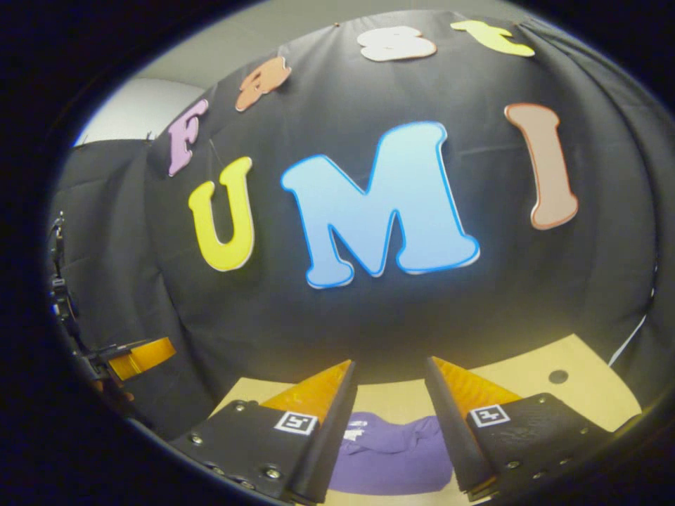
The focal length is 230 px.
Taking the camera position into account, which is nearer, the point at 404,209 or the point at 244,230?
the point at 404,209

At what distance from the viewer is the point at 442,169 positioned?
0.359 m

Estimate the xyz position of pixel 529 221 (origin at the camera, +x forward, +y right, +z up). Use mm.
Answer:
(335, 384, 79)

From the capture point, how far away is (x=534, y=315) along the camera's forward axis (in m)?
0.383

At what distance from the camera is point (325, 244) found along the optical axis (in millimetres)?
471

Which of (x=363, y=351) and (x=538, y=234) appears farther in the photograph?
(x=363, y=351)

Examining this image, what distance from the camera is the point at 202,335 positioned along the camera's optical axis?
0.754 metres

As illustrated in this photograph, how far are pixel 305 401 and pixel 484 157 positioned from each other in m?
0.488

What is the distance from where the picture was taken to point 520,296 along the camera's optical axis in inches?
15.06

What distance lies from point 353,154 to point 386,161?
7.6cm

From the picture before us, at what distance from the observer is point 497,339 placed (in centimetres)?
42.5

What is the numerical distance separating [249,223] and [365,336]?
42.1cm

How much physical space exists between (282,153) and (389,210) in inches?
12.14

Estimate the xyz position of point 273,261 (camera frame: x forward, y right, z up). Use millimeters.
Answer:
(536, -158, -23)

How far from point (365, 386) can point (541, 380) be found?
0.498 metres

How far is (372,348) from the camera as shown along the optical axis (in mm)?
518

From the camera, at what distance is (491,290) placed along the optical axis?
0.396m

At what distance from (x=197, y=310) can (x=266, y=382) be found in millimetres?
394

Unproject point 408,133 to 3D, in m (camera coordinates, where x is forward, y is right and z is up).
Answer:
(0.371, 0.125, 0.268)

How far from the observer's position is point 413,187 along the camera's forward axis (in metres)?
0.385

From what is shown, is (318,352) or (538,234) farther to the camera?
(318,352)
